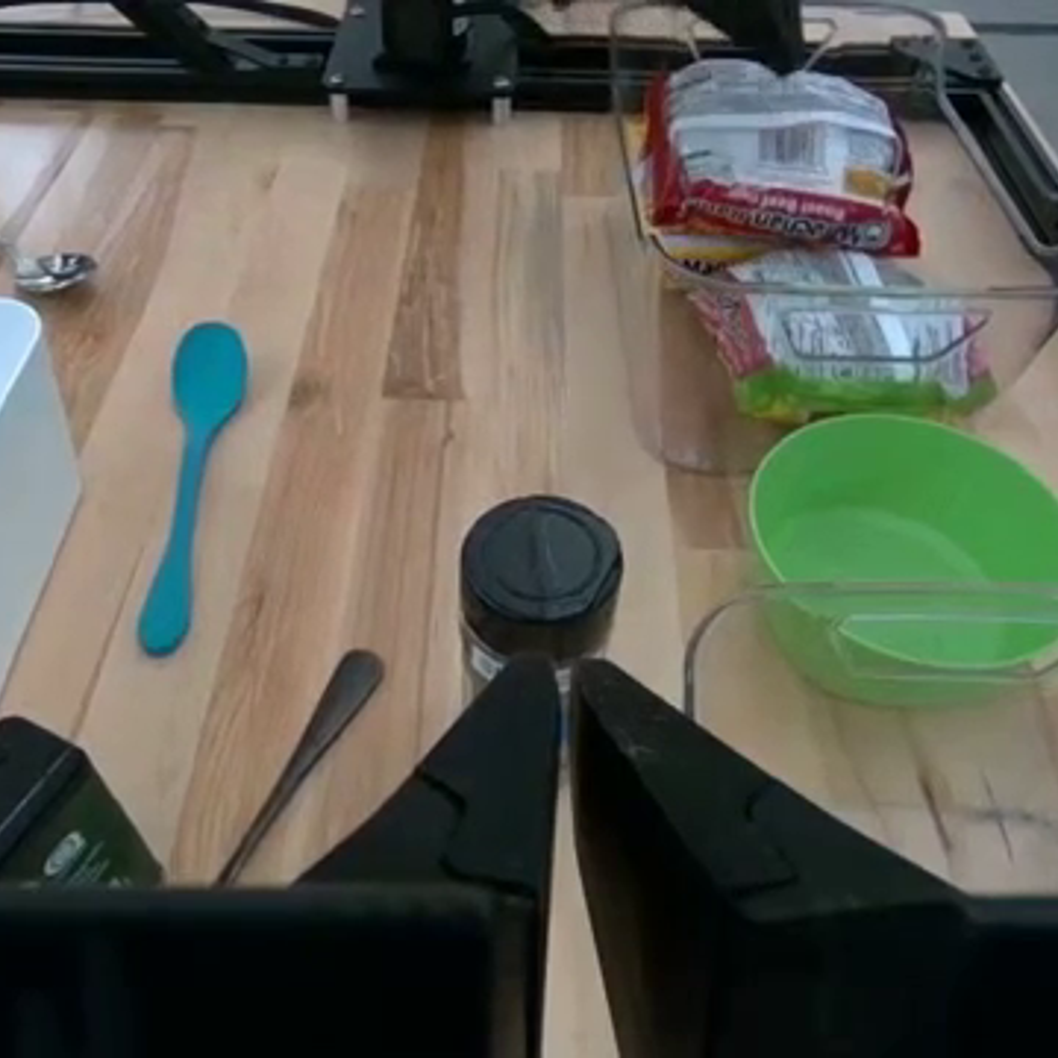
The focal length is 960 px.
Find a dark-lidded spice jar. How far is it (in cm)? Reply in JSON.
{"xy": [539, 574], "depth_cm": 25.5}
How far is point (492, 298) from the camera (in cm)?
50.8
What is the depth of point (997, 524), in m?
0.37
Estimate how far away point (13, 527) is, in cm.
34.8
